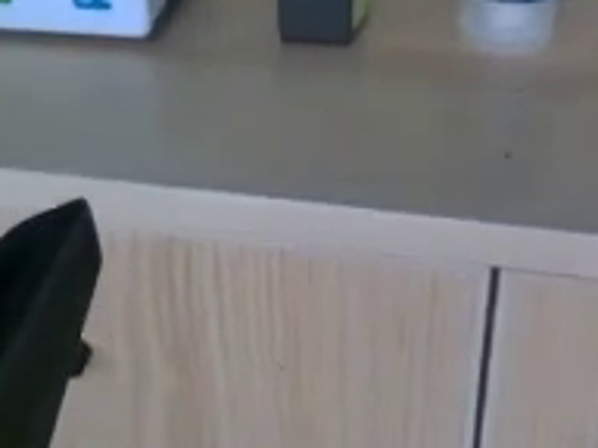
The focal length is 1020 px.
Prompt: Estimate depth: the surface at (151, 138).
[1] 20.2cm [2] 37.8cm
Response: [2] 37.8cm

Prompt: What depth would a depth sensor at the camera report for the surface at (465, 228)?
[1] 58.9cm [2] 33.3cm [3] 104.0cm
Response: [2] 33.3cm

Prompt: Looking at this photo, what's the depth of the surface at (590, 38)?
[1] 21.0cm [2] 44.4cm
Response: [2] 44.4cm

Prompt: Tell me the distance from the camera to the surface at (26, 378).
[1] 6.2cm [2] 3.8cm [3] 16.7cm [4] 10.2cm
Response: [4] 10.2cm

Prompt: Work out whether the surface at (381, 45) or the surface at (113, 337) is the more distant one.
[1] the surface at (381, 45) [2] the surface at (113, 337)
Response: [1] the surface at (381, 45)

